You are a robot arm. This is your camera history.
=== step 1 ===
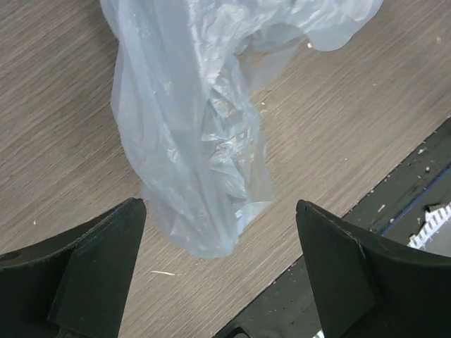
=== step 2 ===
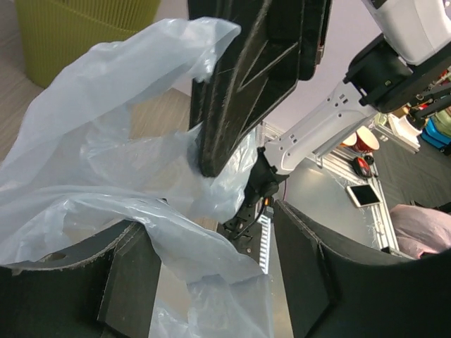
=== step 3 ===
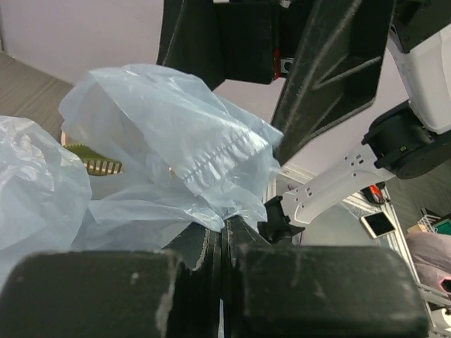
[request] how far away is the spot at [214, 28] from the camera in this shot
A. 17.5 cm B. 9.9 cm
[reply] A
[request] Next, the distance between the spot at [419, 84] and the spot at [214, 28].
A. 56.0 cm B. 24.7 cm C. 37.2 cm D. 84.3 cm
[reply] B
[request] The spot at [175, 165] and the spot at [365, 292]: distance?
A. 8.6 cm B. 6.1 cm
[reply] A
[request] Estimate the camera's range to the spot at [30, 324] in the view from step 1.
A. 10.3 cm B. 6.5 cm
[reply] B
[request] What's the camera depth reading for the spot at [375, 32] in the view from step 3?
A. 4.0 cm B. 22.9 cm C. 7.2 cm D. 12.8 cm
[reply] D
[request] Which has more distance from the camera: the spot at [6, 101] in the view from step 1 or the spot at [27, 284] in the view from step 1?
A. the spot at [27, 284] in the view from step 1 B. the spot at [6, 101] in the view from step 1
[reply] B
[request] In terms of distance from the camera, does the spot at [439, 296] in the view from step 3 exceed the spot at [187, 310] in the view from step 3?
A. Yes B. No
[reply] A
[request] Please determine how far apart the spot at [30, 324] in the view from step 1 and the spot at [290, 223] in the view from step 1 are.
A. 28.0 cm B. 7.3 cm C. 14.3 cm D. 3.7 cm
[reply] A
